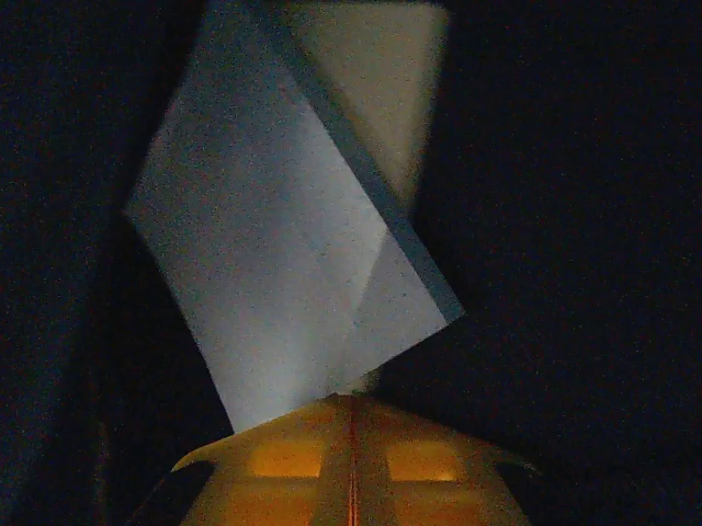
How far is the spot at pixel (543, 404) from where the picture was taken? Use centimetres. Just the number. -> 7.1
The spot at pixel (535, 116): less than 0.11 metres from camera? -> Yes
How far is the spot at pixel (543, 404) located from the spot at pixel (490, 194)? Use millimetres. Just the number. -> 36
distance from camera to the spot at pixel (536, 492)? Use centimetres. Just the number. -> 5.7
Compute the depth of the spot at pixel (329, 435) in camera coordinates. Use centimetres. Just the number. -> 7.2
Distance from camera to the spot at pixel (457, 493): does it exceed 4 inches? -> No
